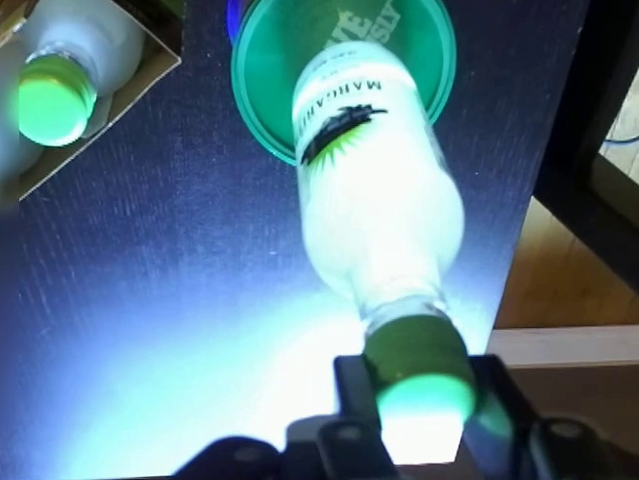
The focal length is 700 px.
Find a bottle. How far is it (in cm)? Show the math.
Position in the image: (82, 34)
Edge pixels: (26, 41), (113, 92)
Span in the image = √((113 − 26)² + (92 − 41)²) = 101 px
Physical span ≈ 4.0 cm
Distance from the camera = focal length × physical span / span in the image = 700 × 4.0 / 101 = 27.7 cm
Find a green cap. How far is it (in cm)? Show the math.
Position in the image: (56, 94)
Edge pixels: (57, 55), (57, 145)
Span in the image = 145 − 55 = 90 px
Physical span ≈ 2.9 cm
Distance from the camera = focal length × physical span / span in the image = 700 × 2.9 / 90 = 22.6 cm
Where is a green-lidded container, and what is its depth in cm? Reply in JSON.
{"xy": [321, 8], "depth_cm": 25.8}
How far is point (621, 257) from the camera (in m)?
0.44
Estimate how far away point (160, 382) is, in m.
0.56
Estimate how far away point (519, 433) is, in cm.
13.5
